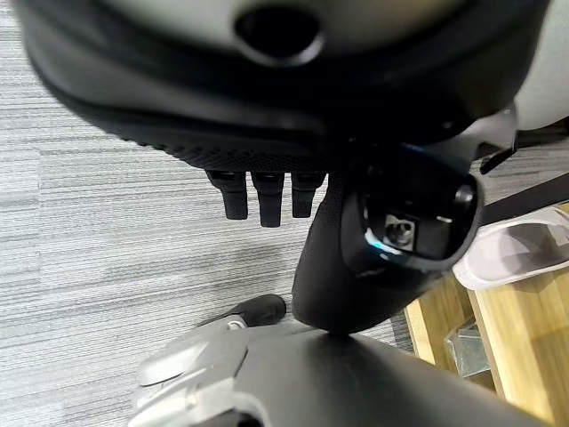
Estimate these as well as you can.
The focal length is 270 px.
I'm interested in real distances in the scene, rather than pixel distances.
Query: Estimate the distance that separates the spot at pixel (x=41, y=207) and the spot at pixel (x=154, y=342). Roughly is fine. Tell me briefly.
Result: About 336 millimetres.
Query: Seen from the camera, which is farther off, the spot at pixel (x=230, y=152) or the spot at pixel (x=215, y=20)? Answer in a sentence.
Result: The spot at pixel (x=230, y=152) is the farther one.
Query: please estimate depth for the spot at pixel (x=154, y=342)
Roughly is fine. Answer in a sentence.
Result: The camera is 513 millimetres from the spot at pixel (x=154, y=342).
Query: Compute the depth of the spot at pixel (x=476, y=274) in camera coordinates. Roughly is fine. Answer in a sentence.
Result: The depth is 375 millimetres.
